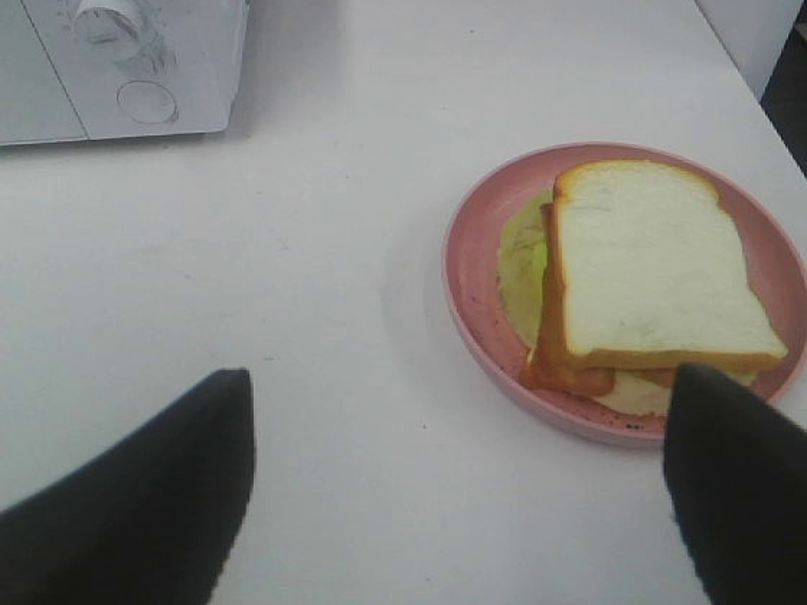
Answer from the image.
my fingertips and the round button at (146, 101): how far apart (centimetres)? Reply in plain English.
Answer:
I'd put it at 42.8 centimeters.
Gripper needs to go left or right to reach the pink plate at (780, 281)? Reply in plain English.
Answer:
My answer: right.
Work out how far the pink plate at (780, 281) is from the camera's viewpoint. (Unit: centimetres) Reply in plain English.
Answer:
The camera is 42.3 centimeters from the pink plate at (780, 281).
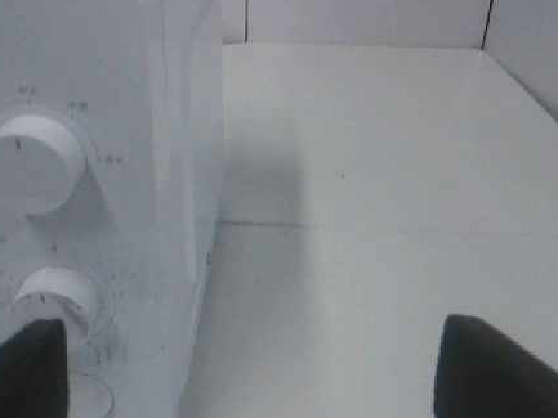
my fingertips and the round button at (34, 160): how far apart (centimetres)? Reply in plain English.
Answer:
I'd put it at 15.5 centimeters.
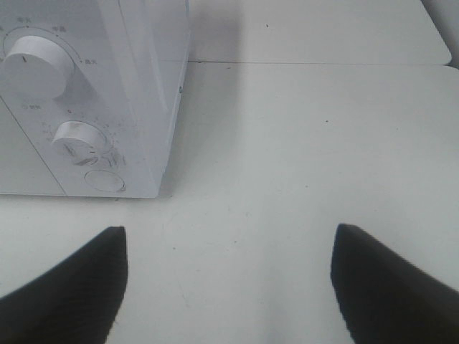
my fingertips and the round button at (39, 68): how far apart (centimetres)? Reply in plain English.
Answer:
I'd put it at 17.3 centimeters.
